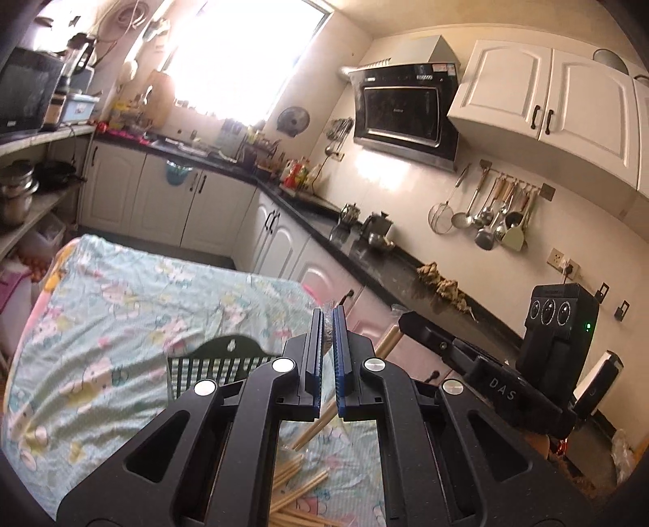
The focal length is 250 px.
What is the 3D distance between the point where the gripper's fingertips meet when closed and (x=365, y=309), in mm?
671

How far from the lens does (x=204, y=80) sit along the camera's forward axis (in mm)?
1528

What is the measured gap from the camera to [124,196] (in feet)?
3.895

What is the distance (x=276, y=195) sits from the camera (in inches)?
54.35

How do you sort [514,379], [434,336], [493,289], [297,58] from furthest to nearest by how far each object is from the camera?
[297,58] > [493,289] > [434,336] > [514,379]

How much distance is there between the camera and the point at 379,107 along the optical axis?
1385mm

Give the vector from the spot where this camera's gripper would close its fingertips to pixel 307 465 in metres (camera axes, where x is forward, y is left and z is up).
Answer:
(0.162, 0.026, -0.288)

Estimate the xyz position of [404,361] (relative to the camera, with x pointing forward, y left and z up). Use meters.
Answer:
(0.631, -0.225, -0.287)

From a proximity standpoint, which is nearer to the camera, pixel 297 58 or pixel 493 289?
pixel 493 289

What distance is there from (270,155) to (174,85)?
3.533ft

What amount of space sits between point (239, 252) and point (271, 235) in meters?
0.475

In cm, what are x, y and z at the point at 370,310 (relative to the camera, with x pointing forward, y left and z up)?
(75.7, -14.6, -16.1)

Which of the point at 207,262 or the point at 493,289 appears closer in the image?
the point at 493,289

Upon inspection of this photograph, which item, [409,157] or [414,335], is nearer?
[414,335]

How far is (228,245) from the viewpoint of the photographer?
5.822ft

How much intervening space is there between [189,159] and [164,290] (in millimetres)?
1170

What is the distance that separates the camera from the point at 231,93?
67.22 inches

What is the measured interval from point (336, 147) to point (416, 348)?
1.825m

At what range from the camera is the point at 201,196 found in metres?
1.489

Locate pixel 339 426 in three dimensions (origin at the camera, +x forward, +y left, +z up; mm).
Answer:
(392, -30, -314)

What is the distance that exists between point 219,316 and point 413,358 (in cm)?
50.8

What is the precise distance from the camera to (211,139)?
1766mm

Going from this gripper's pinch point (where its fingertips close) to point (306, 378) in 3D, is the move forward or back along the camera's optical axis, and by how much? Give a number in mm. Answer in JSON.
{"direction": "back", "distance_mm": 57}

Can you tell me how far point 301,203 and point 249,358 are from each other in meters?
1.130

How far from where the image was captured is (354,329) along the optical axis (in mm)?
796

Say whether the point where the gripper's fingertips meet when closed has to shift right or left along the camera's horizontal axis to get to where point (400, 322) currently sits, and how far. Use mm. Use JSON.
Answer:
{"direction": "right", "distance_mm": 59}

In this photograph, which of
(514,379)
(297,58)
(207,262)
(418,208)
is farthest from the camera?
(297,58)
